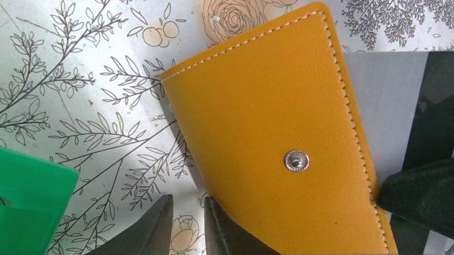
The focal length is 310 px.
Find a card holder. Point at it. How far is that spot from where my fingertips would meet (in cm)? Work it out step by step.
Where the fingertips would meet: pixel (188, 201), depth ~ 14.9 cm
Card holder: pixel (261, 96), depth ~ 11.3 cm
Ahead = object depth - fingertip depth = 11.3 - 14.9 = -3.6 cm
Right of the fingertips ~ 2.7 cm
Down from the fingertips ~ -4.3 cm
Distance = sqrt(ahead**2 + right**2 + down**2) = sqrt((-3.6)**2 + 2.7**2 + (-4.3)**2) = 6.2 cm
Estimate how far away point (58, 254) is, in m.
0.13
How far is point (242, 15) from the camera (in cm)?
16.3
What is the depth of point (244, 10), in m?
0.16
